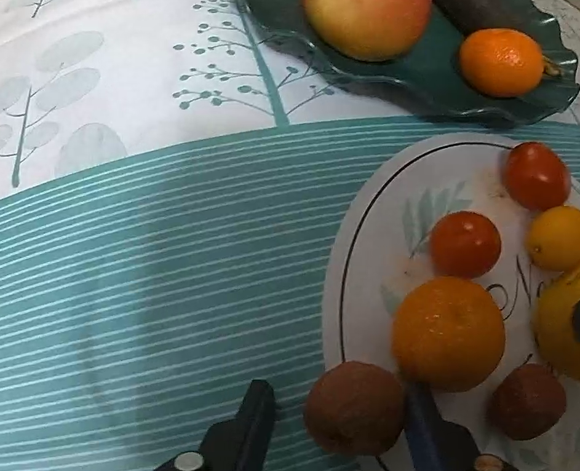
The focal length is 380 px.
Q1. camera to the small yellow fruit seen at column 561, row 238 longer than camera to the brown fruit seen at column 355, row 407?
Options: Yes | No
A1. Yes

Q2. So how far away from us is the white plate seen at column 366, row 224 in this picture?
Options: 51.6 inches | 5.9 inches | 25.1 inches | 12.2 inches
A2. 5.9 inches

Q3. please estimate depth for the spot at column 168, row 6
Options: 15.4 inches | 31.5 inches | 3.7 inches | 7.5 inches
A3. 7.5 inches

